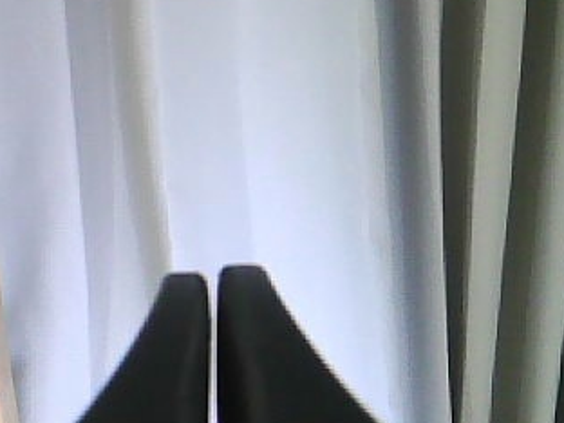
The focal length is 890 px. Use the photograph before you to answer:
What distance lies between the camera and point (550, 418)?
1199 mm

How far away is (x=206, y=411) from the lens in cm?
9.4

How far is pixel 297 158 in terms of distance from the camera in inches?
35.65

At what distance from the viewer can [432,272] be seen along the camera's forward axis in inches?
42.18

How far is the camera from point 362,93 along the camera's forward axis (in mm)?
885

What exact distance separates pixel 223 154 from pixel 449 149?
0.973 ft

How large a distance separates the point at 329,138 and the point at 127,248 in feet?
0.765

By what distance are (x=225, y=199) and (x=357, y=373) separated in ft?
0.775

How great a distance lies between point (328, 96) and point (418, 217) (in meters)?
0.229

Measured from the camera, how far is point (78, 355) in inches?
37.58

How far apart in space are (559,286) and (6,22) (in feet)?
2.314

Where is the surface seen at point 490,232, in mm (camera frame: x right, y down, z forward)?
(239, 22, 1070)

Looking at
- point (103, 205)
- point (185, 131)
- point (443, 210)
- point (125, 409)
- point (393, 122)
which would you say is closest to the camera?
point (125, 409)

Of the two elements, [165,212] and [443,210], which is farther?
[443,210]

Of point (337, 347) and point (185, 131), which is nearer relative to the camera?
point (185, 131)

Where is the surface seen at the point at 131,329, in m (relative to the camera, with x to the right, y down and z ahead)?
(-0.156, 0.122, 0.943)

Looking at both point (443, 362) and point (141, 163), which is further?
point (443, 362)

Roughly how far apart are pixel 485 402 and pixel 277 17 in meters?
0.578

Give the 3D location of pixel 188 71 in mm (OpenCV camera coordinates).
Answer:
(-87, -131, 836)

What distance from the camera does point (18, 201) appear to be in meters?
0.903

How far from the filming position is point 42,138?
0.892m

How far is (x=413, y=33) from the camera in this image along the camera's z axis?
0.962 m

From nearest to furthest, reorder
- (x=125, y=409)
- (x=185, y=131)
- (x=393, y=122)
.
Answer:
(x=125, y=409) < (x=185, y=131) < (x=393, y=122)
